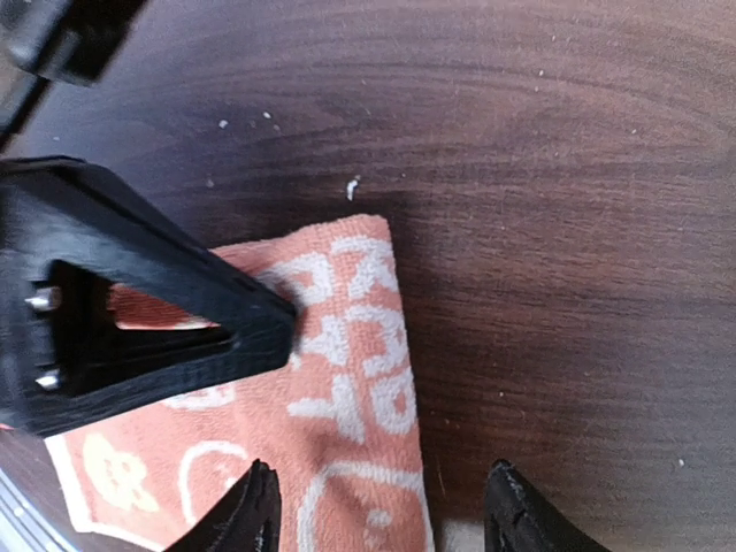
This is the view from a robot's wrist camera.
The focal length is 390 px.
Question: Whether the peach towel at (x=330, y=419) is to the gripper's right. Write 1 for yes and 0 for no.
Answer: 0

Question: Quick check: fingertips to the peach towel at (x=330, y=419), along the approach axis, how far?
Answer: ~1.2 cm

